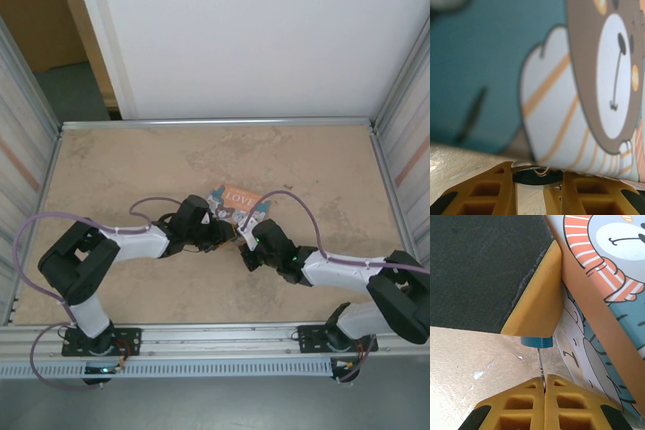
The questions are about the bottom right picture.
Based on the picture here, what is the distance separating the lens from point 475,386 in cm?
13.4

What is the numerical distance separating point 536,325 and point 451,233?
4.0cm

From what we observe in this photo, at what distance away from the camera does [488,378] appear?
13.6cm

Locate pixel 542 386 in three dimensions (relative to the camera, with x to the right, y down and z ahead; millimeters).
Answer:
(2, 29, 80)

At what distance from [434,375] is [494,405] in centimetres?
9.7

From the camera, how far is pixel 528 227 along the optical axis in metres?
0.05

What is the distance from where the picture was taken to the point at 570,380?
0.435 feet

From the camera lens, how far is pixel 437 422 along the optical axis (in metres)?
0.13

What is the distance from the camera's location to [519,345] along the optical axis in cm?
14.3

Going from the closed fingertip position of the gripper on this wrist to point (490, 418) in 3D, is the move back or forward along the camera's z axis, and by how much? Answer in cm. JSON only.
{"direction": "back", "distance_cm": 3.6}

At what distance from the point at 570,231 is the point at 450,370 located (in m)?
0.13

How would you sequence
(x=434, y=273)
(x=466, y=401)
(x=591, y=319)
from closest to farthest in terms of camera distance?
(x=434, y=273) → (x=591, y=319) → (x=466, y=401)

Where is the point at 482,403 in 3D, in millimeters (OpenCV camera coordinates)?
(-21, 31, 66)

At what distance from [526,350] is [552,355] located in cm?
2.2

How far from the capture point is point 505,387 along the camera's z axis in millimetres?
133

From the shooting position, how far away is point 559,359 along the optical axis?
138mm

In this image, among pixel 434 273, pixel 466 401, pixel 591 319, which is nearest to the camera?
pixel 434 273

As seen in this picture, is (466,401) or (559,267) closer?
(559,267)

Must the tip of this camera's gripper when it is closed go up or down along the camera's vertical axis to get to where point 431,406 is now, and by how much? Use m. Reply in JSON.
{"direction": "down", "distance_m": 0.026}

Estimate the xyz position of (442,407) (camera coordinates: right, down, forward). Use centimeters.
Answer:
(-6.9, 6.2, 13.0)

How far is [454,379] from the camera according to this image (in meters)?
0.14

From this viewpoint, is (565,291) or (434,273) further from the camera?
(565,291)

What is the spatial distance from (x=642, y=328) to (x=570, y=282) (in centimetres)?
2.9

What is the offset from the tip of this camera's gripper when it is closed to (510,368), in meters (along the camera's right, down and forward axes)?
(-0.027, 0.000, 0.044)

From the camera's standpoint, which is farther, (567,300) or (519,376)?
(519,376)

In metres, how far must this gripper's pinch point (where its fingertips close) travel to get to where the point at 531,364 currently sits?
0.05
